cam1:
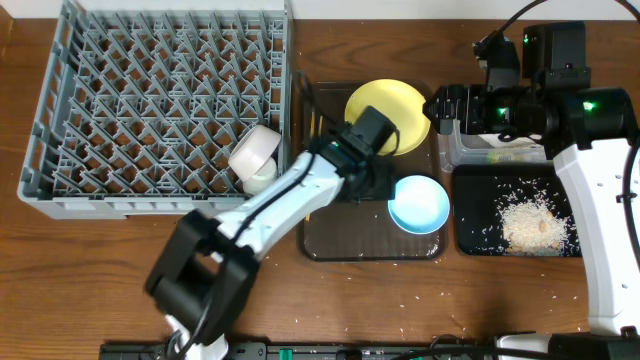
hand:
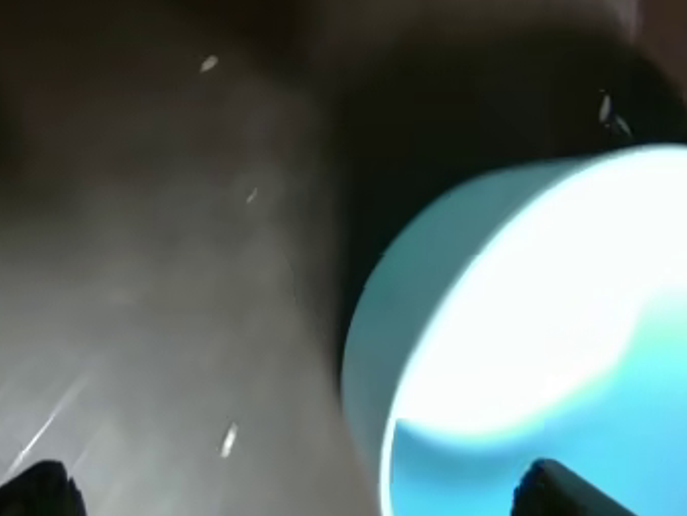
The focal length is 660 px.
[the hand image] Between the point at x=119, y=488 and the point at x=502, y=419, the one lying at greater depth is the point at x=502, y=419.
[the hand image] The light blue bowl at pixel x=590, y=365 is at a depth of 20 centimetres.
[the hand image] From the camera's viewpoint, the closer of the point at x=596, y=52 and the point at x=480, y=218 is the point at x=480, y=218.
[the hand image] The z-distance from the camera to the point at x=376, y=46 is 15 centimetres.
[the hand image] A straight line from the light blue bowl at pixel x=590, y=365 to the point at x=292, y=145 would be 12 centimetres long.
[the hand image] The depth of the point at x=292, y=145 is 15 centimetres.
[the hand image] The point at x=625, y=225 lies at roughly 18 centimetres from the camera.
